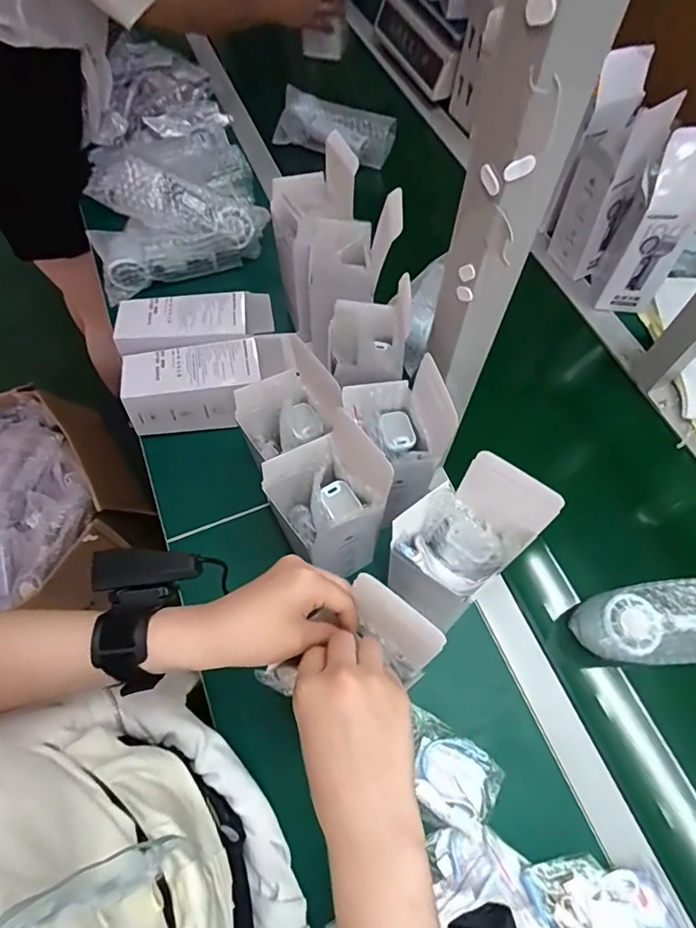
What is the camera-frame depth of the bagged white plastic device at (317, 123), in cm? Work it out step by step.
Opposite edges: (281, 114), (393, 145)
True span across the view ≈ 20.7 cm
Span in the image = √((393 − 281)² + (145 − 114)²) = 116 px
Focal length ≈ 510 px
Depth = focal length × true span ÷ span in the image = 510 × 20.7 ÷ 116 = 91.0 cm
